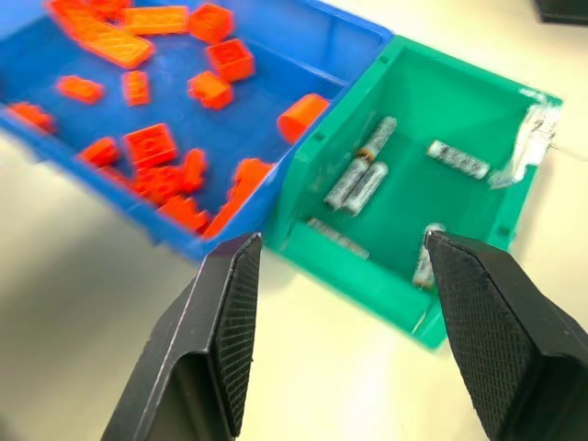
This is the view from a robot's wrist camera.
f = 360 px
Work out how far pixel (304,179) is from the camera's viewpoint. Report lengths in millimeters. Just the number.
222

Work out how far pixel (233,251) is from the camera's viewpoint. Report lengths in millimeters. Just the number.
81

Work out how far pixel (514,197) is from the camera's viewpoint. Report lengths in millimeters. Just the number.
225

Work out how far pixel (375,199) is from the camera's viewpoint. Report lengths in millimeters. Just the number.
290

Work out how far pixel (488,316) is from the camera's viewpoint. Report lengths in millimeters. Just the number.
70

